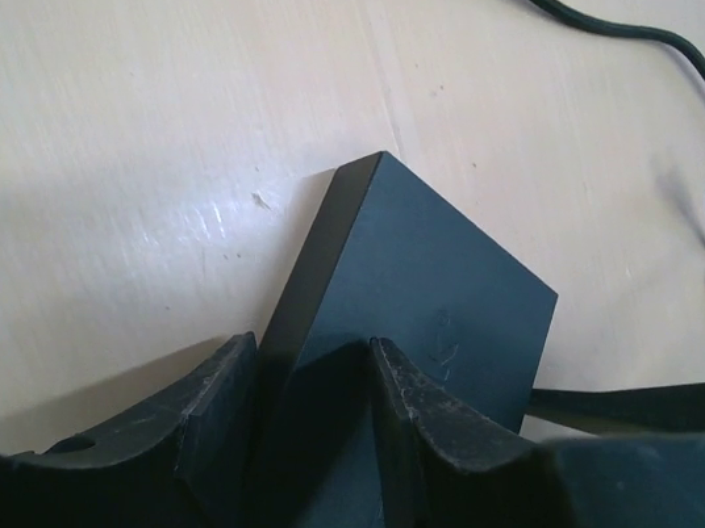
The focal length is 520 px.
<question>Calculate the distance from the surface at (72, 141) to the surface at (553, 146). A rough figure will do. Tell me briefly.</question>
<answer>It's about 20 centimeters.</answer>
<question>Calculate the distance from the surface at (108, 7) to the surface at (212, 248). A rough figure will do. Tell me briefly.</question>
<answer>It's about 7 centimeters.</answer>
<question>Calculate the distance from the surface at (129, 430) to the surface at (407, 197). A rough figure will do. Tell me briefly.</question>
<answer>It's about 10 centimeters.</answer>
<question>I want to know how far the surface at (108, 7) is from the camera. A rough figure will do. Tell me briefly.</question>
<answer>It's 13 centimeters away.</answer>
